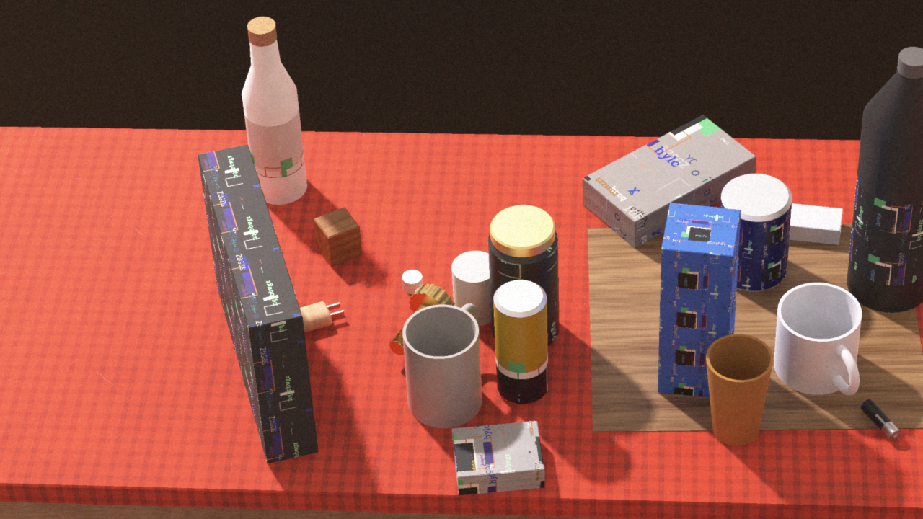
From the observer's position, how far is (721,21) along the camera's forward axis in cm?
305.1

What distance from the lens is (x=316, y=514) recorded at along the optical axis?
142.10 inches

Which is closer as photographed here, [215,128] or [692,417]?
[692,417]

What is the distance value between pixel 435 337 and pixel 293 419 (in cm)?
17.7

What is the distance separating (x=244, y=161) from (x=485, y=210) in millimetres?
336

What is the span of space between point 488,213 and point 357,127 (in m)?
0.519

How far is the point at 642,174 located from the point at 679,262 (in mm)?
331

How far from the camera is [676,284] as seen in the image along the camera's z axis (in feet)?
7.925

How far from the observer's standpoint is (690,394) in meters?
2.520

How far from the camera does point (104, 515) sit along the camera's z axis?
3.624 meters

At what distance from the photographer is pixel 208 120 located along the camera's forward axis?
321.9 centimetres

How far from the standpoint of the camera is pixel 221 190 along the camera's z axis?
2487 millimetres

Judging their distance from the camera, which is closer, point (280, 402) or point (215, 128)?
point (280, 402)

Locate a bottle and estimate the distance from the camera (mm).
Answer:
(272, 118), 2672 mm

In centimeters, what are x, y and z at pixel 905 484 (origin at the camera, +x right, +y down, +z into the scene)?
(43.7, 22.2, 242.6)

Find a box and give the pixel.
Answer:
(259, 303)

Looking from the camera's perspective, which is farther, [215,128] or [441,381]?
[215,128]

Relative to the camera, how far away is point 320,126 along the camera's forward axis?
3.214 m

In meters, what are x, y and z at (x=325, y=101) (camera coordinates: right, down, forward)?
(-0.176, -0.205, 3.183)
